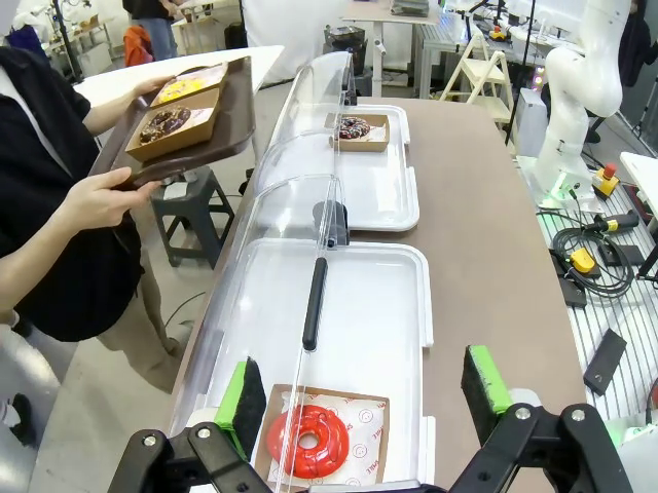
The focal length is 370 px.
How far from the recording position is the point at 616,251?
29.44 inches

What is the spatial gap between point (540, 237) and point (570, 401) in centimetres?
32.0

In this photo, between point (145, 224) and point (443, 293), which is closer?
point (443, 293)

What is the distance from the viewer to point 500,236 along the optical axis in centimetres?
63.4

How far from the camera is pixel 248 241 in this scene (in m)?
0.441

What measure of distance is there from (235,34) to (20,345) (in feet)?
10.338

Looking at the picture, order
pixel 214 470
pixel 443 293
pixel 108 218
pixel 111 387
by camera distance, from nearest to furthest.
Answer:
pixel 214 470
pixel 108 218
pixel 443 293
pixel 111 387

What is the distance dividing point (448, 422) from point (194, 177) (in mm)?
1451

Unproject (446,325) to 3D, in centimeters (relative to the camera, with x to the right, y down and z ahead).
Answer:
(17.4, 10.8, 52.2)

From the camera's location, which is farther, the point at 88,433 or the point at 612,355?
the point at 88,433

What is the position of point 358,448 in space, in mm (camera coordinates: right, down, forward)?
(37, 237, 406)

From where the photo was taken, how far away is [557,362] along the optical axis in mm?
463

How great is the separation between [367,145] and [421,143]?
0.467 feet

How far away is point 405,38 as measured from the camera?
273.7 centimetres

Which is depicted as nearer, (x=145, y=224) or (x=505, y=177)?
(x=505, y=177)

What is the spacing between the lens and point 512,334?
0.503 m

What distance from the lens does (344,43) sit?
2414 mm

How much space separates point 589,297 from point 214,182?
58.99 inches

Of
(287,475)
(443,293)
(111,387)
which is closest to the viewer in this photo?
(287,475)

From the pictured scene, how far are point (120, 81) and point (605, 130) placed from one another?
11.726 ft

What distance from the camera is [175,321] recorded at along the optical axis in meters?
1.548

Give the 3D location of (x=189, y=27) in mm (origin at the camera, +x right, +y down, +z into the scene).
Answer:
(-1390, -2258, 3099)

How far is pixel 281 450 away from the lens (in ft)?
1.225
